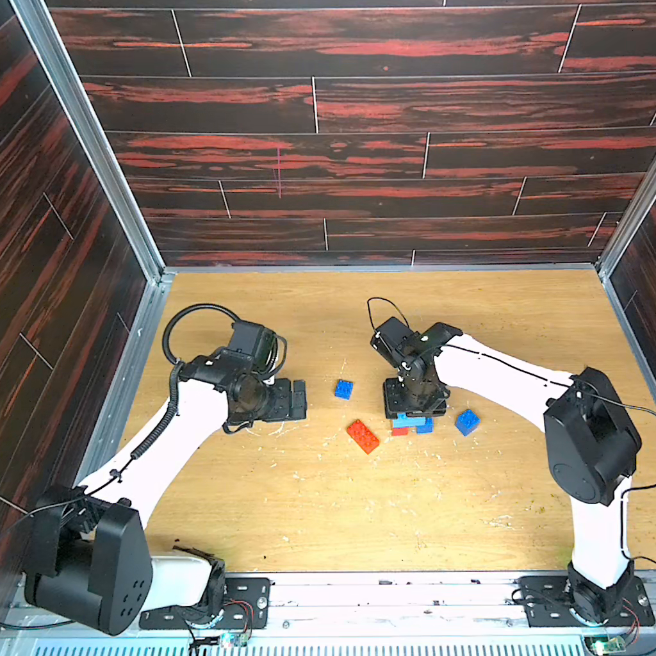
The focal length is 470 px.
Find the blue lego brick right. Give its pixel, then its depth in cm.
(466, 423), 91.7 cm
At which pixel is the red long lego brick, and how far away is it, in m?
(360, 434), 0.922 m
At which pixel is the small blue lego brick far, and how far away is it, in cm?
(343, 389), 98.0 cm
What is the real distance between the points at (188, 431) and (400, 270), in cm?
82.0
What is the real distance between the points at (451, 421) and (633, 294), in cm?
58.4
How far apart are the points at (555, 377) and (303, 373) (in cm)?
60.7
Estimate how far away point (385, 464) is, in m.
0.90
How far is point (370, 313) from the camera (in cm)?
77.2
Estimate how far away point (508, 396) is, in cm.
56.7
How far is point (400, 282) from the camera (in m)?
1.20
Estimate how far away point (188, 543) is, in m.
0.82
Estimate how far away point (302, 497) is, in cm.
86.7
